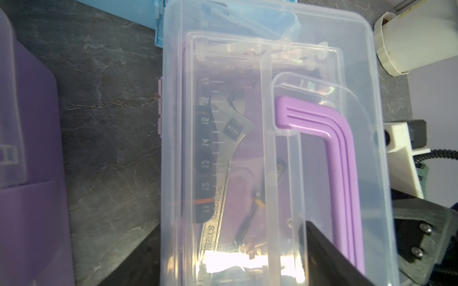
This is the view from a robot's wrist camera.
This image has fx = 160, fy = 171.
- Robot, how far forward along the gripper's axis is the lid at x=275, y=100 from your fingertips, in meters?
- about 0.027 m
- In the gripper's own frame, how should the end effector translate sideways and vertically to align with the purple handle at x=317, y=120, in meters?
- right: 0.049 m, then up: 0.057 m
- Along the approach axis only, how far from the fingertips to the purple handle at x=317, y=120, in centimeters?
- about 2.2 cm
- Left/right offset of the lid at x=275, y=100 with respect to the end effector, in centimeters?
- right: 2.5 cm
